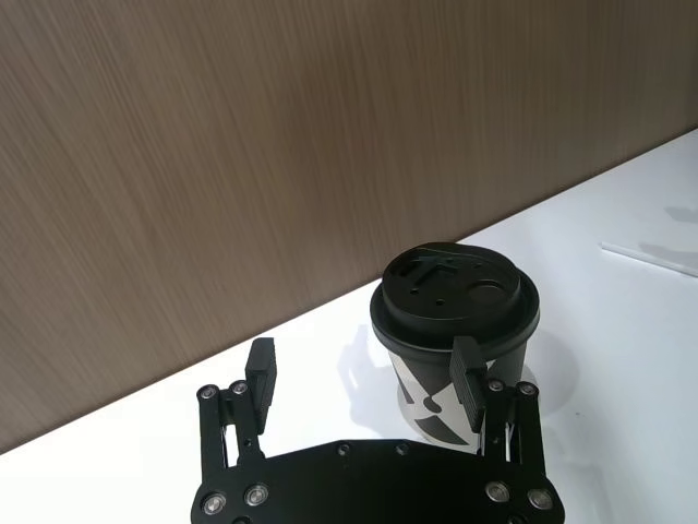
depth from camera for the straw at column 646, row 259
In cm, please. From the lens, the straw at column 646, row 259 is about 35.0 centimetres away.
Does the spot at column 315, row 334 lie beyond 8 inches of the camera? yes
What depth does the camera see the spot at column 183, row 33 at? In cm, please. In camera coordinates, the spot at column 183, row 33 has a depth of 28.5 centimetres.
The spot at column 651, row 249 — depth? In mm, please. From the viewpoint of this photo, the spot at column 651, row 249 is 360 millimetres away.
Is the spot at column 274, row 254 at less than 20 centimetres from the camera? no
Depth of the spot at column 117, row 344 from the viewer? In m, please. From the viewpoint of this photo, the spot at column 117, row 344 is 0.346 metres away.
